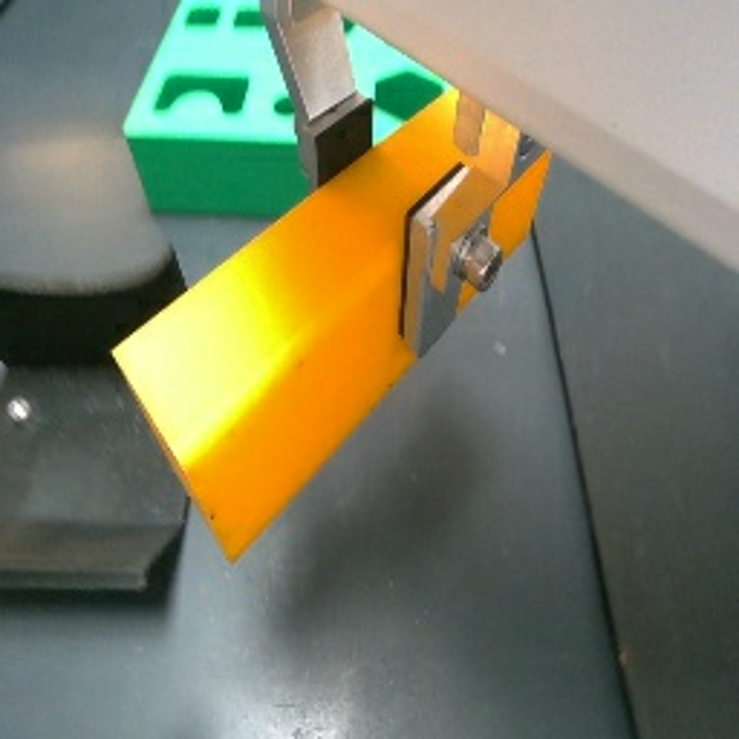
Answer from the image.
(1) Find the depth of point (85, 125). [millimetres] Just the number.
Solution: 376
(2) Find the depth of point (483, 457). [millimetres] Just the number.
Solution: 246
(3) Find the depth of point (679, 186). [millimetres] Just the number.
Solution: 55
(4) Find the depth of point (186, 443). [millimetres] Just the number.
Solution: 108
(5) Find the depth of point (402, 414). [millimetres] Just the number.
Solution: 257
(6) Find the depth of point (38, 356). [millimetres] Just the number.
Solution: 254
